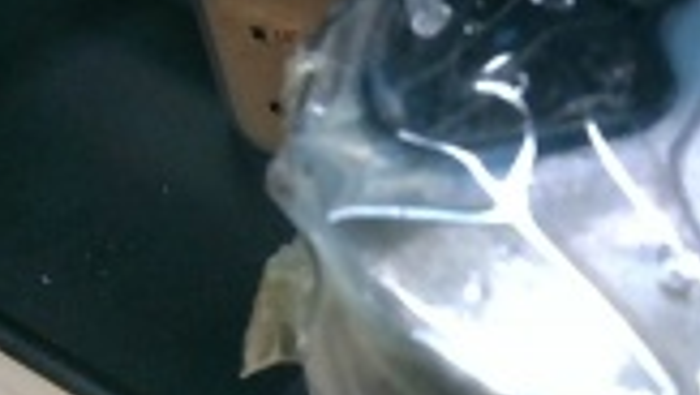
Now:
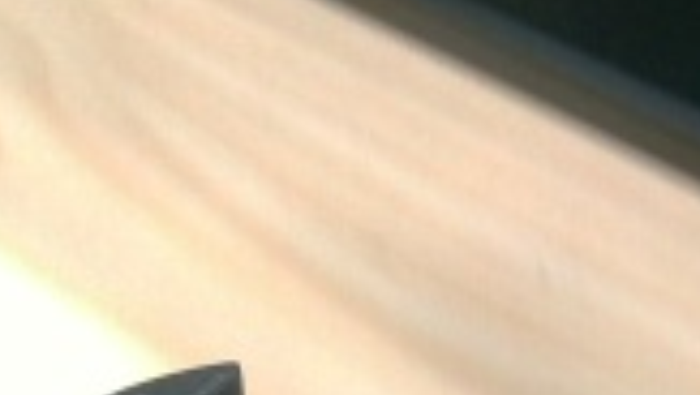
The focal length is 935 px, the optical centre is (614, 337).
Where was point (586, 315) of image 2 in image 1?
out of view
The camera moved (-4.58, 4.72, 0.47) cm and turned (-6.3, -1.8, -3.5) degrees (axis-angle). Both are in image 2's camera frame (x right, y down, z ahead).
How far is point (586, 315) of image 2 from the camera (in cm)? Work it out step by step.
In image 1: out of view, so can't triangulate
Depth ~ 18.3 cm
